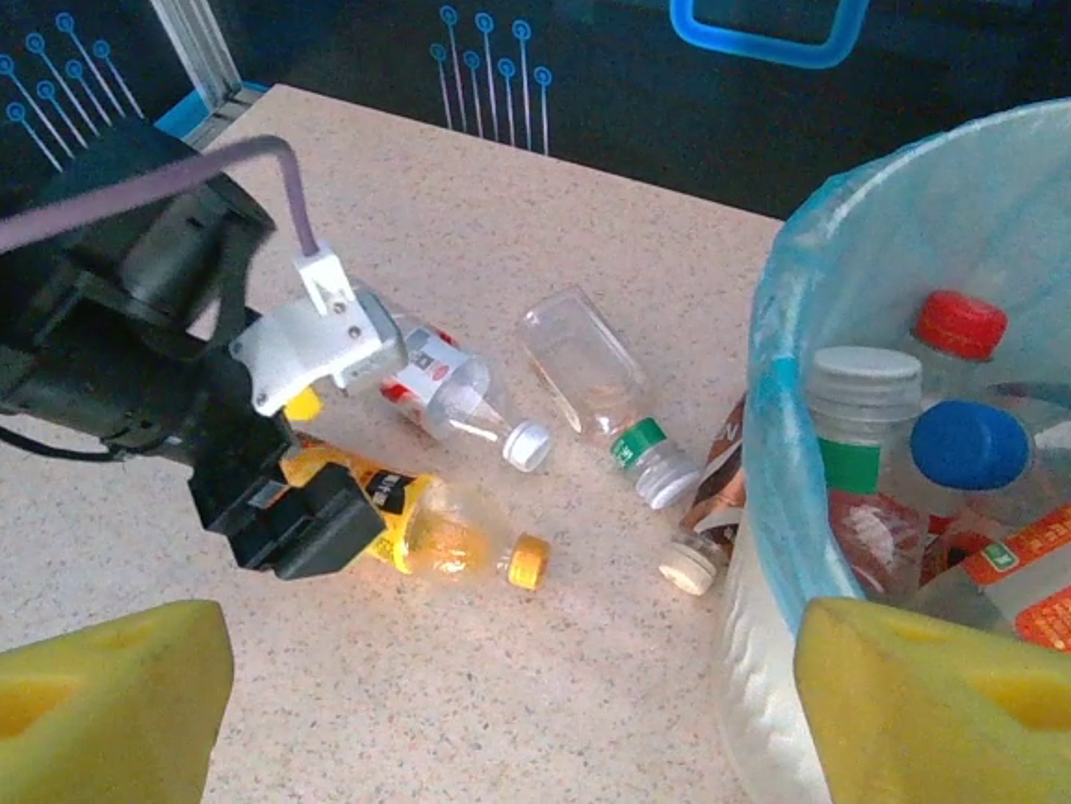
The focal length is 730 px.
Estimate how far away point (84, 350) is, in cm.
28.0
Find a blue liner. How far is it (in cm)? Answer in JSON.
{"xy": [977, 208], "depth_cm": 26.4}
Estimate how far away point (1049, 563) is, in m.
0.215
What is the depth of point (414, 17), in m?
0.662
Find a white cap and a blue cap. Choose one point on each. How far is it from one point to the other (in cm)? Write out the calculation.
White cap: pixel (528, 446), depth ≈ 47.5 cm
Blue cap: pixel (969, 446), depth ≈ 24.1 cm
Gap in the image plane ≈ 14.1 cm
Depth gap = 47.5 − 24.1 = 23.4 cm
Distance = √(gap in the image plane² + depth gap²) = √(14.1² + 23.4²) = 27.3 cm
